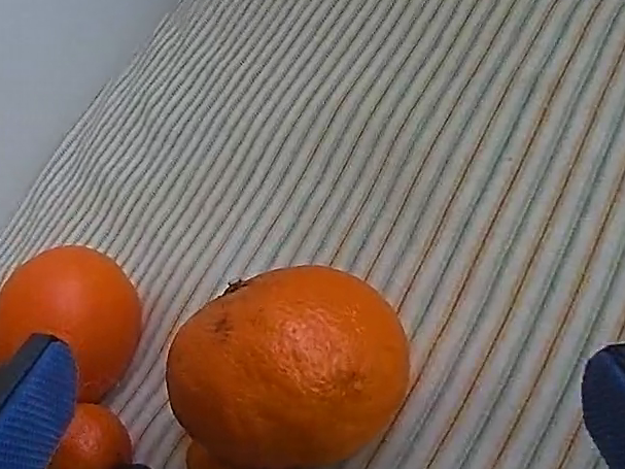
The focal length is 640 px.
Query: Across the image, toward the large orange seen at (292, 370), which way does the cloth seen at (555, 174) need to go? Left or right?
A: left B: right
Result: A
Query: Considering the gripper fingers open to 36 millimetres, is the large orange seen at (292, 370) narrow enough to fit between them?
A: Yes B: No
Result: B
